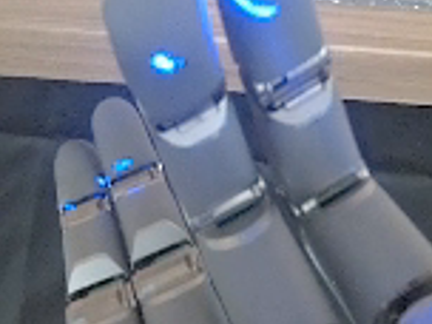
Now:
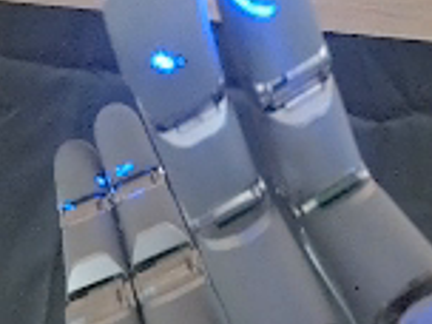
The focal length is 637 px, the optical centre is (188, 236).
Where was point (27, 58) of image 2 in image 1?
out of view
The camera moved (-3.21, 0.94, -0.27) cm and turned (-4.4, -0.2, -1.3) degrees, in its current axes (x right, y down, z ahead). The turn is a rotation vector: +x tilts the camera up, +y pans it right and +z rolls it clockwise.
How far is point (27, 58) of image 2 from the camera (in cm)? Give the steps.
Match in image 1: out of view, so can't triangulate
Depth ≈ 60.0 cm
